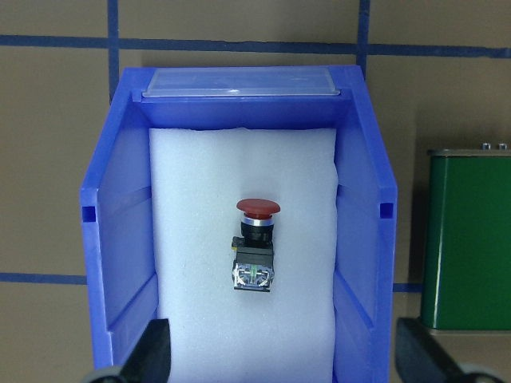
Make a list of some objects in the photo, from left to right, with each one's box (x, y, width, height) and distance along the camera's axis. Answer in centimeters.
blue plastic bin: [81, 65, 316, 318]; 26.4 cm
white foam sheet: [150, 128, 187, 255]; 35.8 cm
red emergency stop button: [236, 199, 44, 20]; 31.0 cm
green metal box: [421, 150, 90, 180]; 31.6 cm

